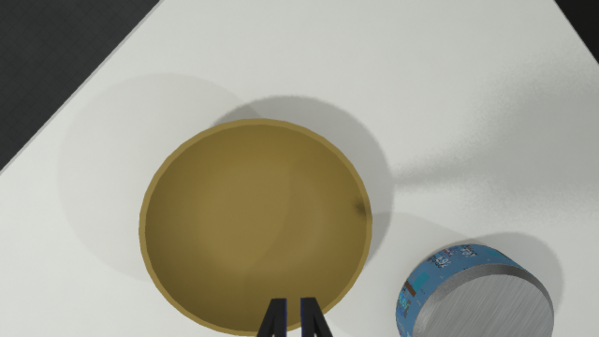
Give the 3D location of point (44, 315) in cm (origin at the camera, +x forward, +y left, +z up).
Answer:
(23.1, 14.5, -8.4)

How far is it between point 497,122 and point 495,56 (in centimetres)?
3.7

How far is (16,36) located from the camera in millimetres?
826

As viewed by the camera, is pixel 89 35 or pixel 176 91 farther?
pixel 89 35

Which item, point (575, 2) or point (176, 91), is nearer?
point (176, 91)

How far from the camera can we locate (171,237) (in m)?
0.214

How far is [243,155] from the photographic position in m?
0.216

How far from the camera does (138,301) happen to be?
23.6cm

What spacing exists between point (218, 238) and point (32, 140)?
0.108 m

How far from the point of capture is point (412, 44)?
220mm

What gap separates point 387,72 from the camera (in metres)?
0.222

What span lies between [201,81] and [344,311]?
0.528 feet

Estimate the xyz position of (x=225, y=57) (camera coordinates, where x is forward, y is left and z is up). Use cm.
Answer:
(21.0, 3.9, 5.7)

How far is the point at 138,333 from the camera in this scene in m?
0.241

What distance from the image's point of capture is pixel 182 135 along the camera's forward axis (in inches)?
8.54

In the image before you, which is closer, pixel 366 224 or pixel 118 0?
pixel 366 224

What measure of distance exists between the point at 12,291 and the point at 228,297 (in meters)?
0.120
